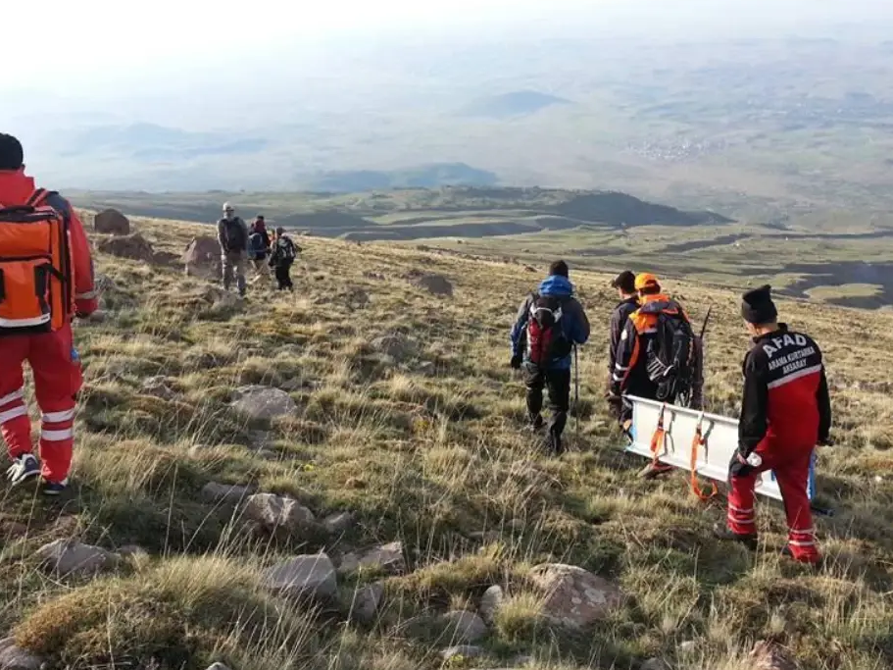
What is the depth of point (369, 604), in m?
4.89
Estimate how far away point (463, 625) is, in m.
4.85
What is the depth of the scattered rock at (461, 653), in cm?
452.3
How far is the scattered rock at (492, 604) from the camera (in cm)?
514.8
